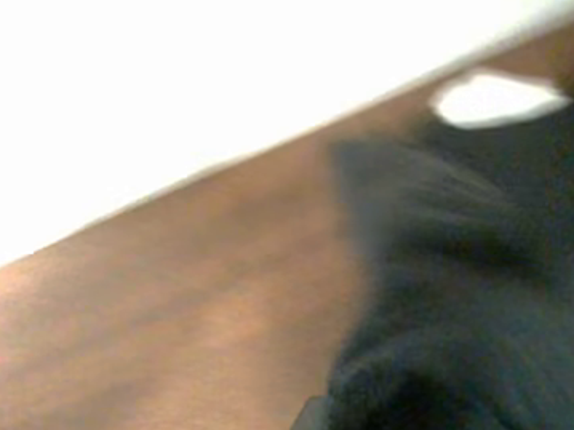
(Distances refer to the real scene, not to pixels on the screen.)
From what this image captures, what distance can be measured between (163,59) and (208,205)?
11.8cm

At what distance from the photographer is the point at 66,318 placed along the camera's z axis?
1.383ft

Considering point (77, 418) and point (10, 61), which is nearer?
point (10, 61)

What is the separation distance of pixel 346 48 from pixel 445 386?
0.795 feet

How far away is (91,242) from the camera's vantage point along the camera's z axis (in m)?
0.449

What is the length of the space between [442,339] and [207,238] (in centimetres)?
19.8

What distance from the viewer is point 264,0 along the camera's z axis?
1.089ft

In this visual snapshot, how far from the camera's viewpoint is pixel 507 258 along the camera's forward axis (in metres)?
0.301

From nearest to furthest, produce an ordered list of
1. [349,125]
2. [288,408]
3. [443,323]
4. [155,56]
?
[443,323] → [288,408] → [155,56] → [349,125]

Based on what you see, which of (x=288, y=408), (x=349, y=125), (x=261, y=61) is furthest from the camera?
(x=349, y=125)

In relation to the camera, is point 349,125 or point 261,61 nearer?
point 261,61

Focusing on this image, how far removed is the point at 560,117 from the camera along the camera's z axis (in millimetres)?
335

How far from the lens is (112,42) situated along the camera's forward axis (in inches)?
13.14

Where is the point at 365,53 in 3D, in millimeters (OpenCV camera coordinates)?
(59, -120, 388)

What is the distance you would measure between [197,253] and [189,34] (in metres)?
0.159

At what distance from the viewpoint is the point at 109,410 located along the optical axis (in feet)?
1.222

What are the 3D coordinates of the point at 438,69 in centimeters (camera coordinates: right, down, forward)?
(12.0, -11.5, 40.3)

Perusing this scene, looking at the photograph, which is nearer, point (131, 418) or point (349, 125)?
point (131, 418)

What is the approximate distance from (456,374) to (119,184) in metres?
0.306

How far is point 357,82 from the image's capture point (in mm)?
410

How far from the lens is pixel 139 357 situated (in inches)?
15.04

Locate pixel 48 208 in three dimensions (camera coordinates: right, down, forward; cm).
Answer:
(-19.6, -0.5, 45.0)

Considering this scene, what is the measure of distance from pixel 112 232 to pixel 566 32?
39.2cm
